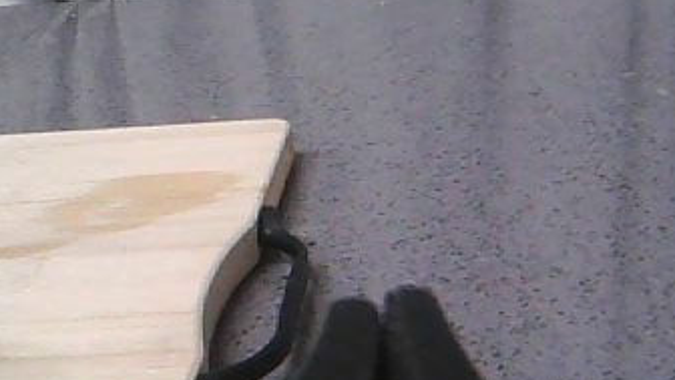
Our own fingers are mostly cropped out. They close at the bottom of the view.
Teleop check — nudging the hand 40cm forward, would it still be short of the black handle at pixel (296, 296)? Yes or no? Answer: No
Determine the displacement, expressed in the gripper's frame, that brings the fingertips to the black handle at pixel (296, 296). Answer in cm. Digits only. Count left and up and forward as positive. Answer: [2.8, -9.9, 17.3]
